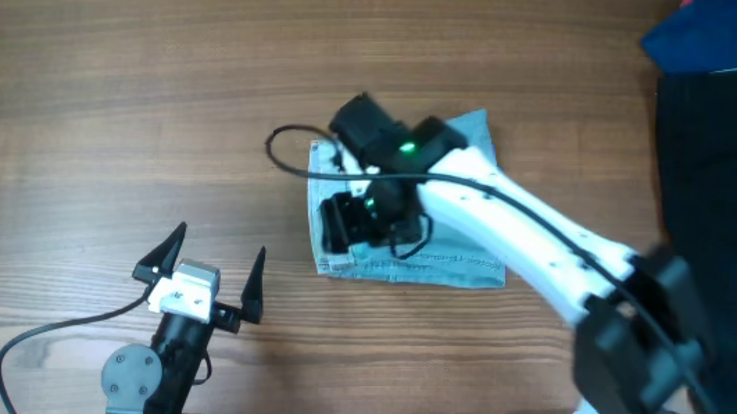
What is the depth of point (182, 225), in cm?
73.8
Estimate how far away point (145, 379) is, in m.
0.588
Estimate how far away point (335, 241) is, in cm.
72.7
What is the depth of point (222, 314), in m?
0.690
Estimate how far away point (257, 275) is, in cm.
71.5
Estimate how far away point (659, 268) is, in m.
0.442
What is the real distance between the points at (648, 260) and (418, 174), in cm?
19.5
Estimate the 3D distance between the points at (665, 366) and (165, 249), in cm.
51.2
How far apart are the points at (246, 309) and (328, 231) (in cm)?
12.6
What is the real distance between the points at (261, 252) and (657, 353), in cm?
43.4
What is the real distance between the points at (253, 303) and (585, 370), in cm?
36.0
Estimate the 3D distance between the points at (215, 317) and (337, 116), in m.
0.252
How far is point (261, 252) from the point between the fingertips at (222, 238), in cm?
5.1
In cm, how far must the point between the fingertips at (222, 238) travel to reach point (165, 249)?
6.7
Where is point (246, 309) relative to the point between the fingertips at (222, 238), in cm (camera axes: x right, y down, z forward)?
3.5, 7.8, -3.8
